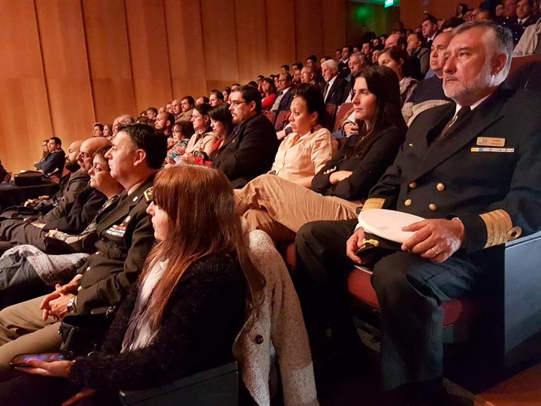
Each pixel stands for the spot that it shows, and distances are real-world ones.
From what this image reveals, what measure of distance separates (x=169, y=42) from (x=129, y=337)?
815cm

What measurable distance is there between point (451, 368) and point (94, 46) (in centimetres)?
803

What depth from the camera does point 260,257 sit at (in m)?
1.04

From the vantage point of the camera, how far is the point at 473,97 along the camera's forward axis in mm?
1392

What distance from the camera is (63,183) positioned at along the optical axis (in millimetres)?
3674

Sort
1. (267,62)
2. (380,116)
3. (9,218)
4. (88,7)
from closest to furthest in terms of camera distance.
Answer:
(380,116) → (9,218) → (88,7) → (267,62)

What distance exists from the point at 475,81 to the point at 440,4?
8.14 meters

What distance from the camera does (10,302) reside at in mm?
1868

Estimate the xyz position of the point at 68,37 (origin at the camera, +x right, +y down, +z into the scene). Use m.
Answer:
(-3.46, -2.84, 7.47)

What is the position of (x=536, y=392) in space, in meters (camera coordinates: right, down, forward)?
(0.76, 0.54, 1.25)

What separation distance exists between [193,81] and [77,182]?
646cm

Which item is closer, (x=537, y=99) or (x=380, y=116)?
(x=537, y=99)

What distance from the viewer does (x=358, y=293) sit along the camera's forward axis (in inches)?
53.7

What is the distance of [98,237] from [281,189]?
2.67 ft

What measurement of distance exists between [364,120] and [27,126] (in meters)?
7.16

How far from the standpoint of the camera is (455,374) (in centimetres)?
141

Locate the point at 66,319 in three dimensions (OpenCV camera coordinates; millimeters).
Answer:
(-557, 317, 1190)

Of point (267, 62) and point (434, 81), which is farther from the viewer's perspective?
point (267, 62)

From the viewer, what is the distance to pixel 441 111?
5.10 feet

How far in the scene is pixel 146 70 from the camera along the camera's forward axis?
26.9 ft

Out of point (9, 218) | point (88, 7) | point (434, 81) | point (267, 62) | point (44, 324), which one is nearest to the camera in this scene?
point (44, 324)

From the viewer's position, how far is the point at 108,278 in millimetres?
1436

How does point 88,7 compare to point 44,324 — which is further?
point 88,7
